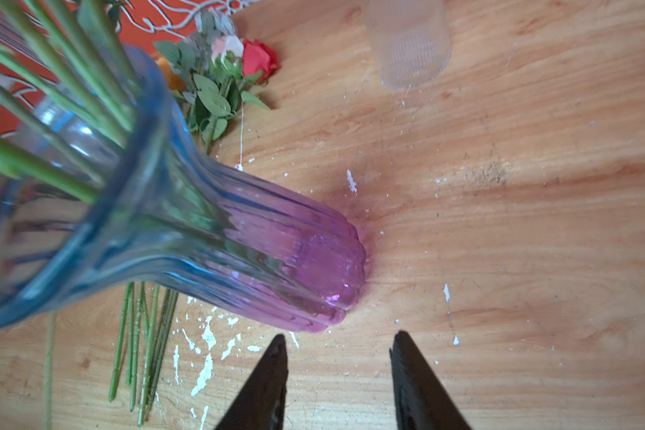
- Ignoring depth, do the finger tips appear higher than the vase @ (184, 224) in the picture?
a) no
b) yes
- a)
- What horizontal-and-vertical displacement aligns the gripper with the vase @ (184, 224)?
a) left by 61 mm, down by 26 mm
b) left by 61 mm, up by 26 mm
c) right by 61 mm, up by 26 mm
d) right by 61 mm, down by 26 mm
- b)
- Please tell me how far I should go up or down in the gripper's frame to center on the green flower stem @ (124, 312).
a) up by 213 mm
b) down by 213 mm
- b)
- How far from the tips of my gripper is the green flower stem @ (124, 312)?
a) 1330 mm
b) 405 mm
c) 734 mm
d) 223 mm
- b)
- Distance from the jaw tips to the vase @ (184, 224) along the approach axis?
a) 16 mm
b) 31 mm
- b)
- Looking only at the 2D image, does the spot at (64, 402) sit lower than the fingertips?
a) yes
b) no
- a)
